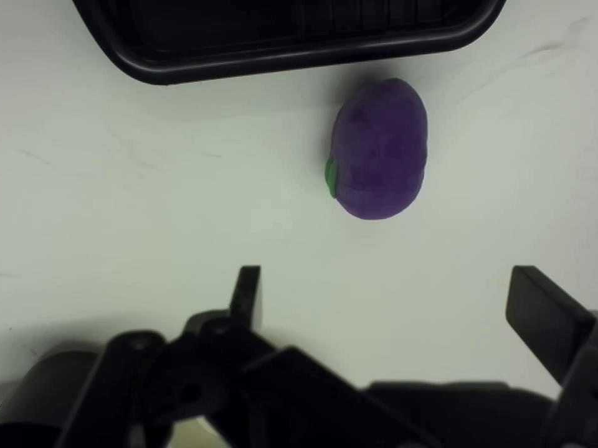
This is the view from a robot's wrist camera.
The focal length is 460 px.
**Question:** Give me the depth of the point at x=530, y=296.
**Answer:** approximately 14.5 cm

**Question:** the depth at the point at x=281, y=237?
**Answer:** approximately 35.6 cm

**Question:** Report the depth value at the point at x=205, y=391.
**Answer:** approximately 11.5 cm

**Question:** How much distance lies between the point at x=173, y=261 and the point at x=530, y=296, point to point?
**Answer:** approximately 27.4 cm

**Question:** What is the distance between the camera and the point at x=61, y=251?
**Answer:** approximately 34.9 cm

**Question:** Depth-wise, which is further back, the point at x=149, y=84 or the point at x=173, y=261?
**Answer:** the point at x=173, y=261

